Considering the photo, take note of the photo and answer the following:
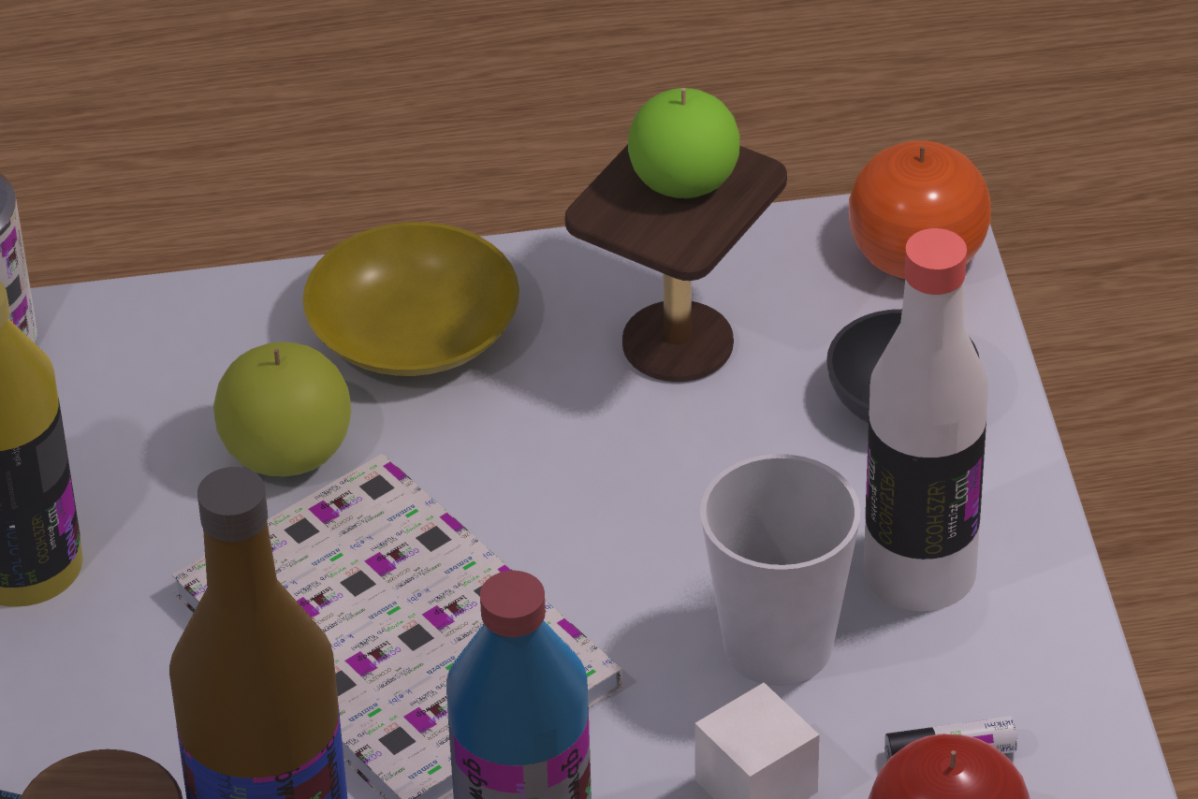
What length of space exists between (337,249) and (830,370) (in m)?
0.30

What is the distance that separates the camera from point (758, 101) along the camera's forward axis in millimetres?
3459

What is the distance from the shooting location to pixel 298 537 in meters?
2.20

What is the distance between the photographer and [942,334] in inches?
80.83

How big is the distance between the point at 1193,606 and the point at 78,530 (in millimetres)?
1110

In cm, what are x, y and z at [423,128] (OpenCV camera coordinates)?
(-14.6, -22.6, 344.2)

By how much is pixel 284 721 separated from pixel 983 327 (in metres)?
0.60

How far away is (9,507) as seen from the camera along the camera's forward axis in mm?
2136

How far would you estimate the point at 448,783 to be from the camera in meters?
2.09

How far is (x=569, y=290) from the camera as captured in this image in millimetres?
2356

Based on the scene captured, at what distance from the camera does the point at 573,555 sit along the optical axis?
86.91 inches

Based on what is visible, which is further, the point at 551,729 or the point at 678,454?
the point at 678,454

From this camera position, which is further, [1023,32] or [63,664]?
[1023,32]

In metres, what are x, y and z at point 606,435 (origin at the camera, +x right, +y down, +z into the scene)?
(0.004, 0.020, 2.272)

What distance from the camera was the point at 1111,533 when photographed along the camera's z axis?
3.10m

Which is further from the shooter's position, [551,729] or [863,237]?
[863,237]

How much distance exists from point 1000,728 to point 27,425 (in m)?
0.52

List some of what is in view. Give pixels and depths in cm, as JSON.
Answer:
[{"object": "block", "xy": [756, 749], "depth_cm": 204.9}]
